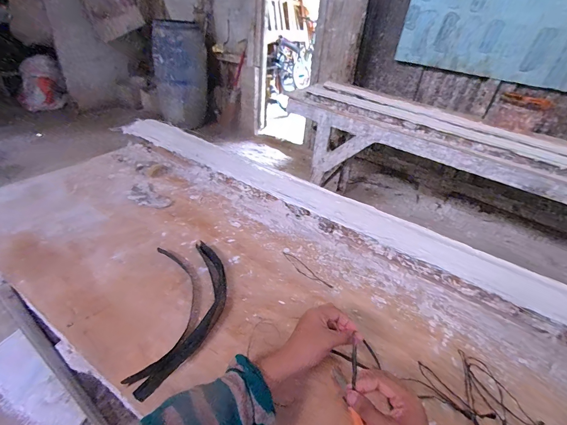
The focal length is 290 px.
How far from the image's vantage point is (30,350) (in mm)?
1177

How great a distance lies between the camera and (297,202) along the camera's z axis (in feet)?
2.349

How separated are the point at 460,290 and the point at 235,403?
18.56 inches

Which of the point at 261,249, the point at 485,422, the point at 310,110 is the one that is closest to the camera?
the point at 485,422

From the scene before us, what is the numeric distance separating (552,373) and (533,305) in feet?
0.351

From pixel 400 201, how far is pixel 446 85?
2.890 ft

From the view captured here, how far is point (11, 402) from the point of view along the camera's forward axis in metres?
1.049

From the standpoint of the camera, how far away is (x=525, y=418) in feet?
1.364

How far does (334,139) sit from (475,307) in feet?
3.724

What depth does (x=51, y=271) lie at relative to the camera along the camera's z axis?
539 millimetres

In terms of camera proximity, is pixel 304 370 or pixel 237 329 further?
pixel 237 329

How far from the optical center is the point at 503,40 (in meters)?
1.750

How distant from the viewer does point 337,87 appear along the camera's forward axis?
65.77 inches

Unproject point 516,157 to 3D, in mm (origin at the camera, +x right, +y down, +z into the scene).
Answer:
(930, -219, 1169)

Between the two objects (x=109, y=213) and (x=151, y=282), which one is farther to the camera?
(x=109, y=213)

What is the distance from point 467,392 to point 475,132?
119.1cm

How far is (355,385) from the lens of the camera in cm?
34.8

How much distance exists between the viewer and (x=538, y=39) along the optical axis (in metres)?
1.657

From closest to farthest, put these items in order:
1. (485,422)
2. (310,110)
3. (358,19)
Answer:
(485,422)
(310,110)
(358,19)

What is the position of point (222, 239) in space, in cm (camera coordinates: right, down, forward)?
(-13.5, 6.0, 65.3)

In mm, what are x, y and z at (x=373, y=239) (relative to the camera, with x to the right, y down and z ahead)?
(195, 59, 639)

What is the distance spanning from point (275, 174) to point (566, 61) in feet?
6.395

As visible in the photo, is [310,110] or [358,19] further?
[358,19]
